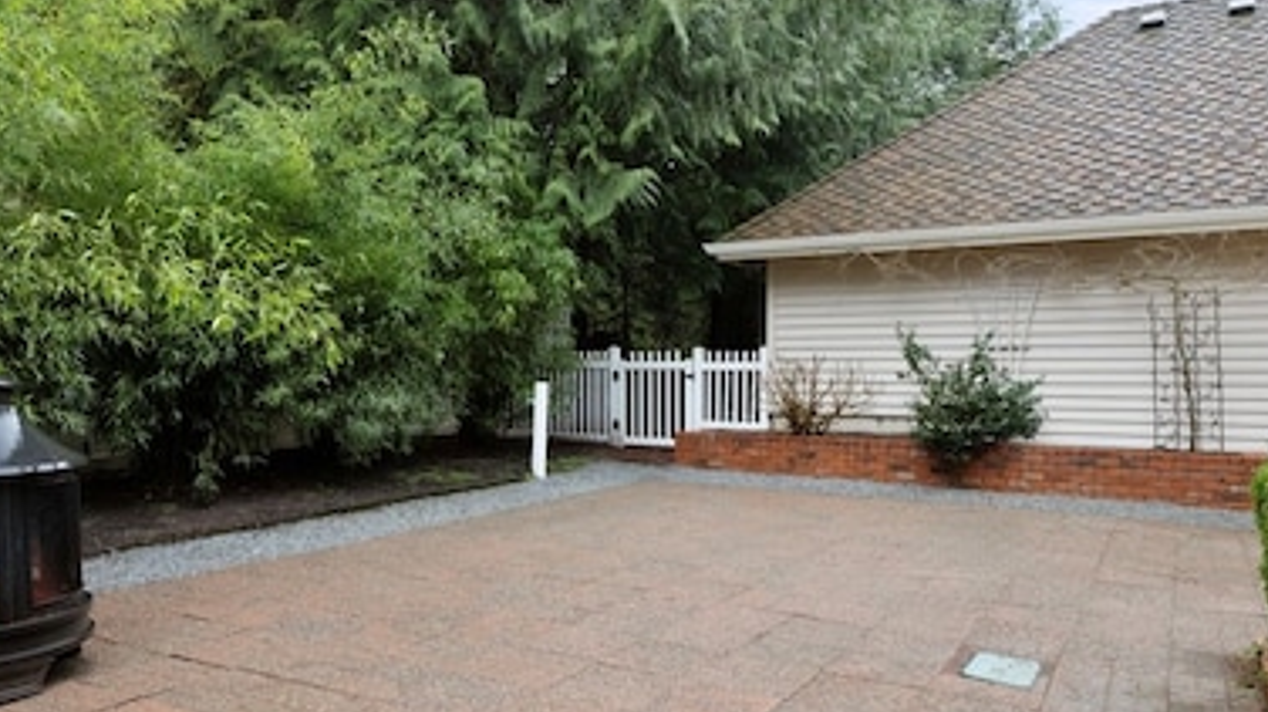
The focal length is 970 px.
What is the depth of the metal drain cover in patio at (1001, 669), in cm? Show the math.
Edges: (965, 663), (1039, 677)
Physical size ≈ 27.9 cm
Size in pixels = √((1039 - 965)² + (677 - 663)²) = 75 px
Depth = focal length × physical size / size in pixels = 970 × 27.9 / 75 = 360.8 cm
